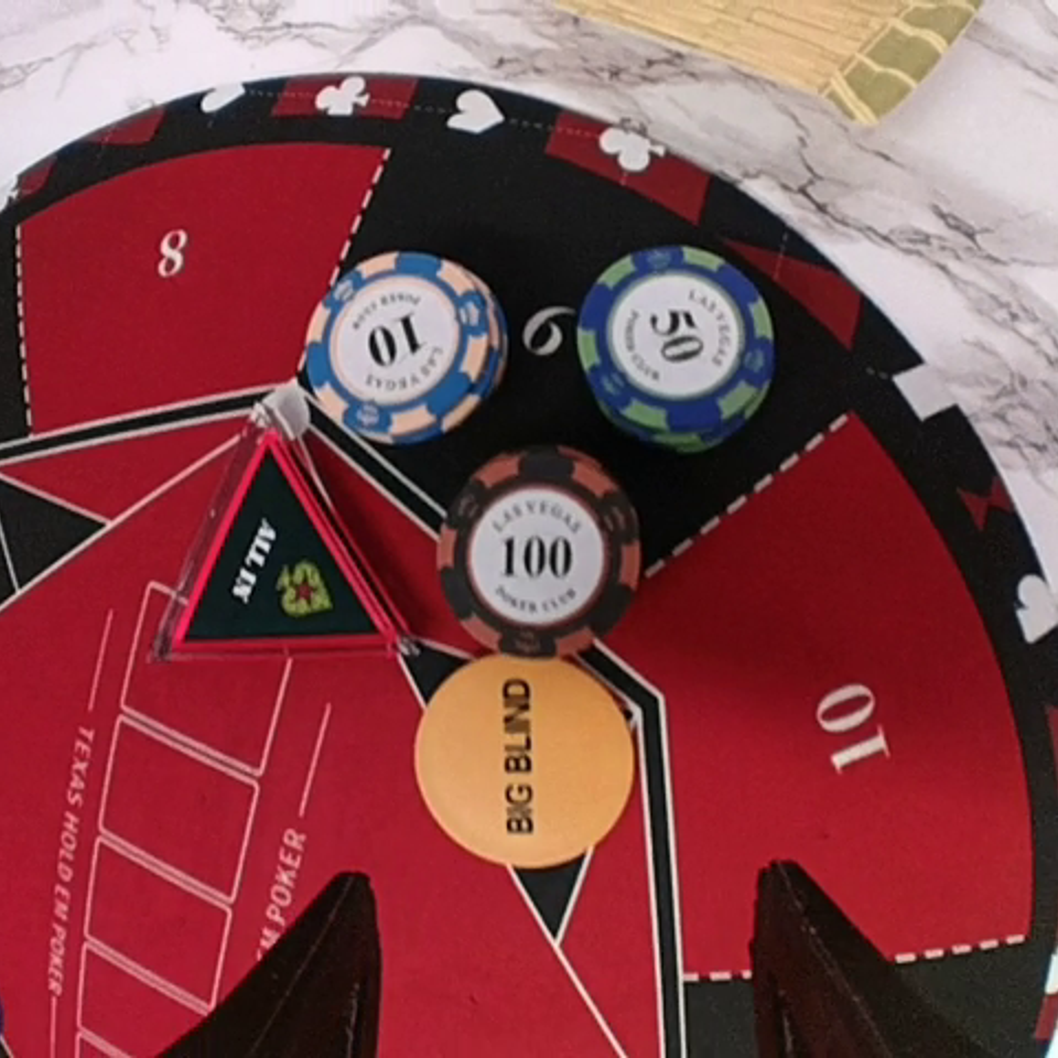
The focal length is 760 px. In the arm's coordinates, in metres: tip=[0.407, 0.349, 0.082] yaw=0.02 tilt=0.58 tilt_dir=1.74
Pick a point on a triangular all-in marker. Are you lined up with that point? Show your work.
Triangular all-in marker: pixel (276, 583)
Where the gripper would land: (594, 799)
Offset right in the picture: about -0.073 m
Offset up in the picture: about 0.047 m
Picture right, in the arm's axes = (cos(yaw), sin(yaw)) = (cos(0.02), sin(0.02)) = (1.000, 0.020)
Picture up, in the arm's axes = (-sin(yaw), cos(yaw)) = (-0.020, 1.000)
Move = offset right * picture right + offset up * picture up = -0.073 * (1.000, 0.020) + 0.047 * (-0.020, 1.000) = (-0.074, 0.046) m
Goal = tip + move = (0.407, 0.349) + (-0.074, 0.046) = (0.333, 0.395) m
Length of the move = sqrt((-0.074)^2 + 0.046^2) = 0.087 m
Lined up (within 0.02 m)? 0.087 >= 0.02, so no
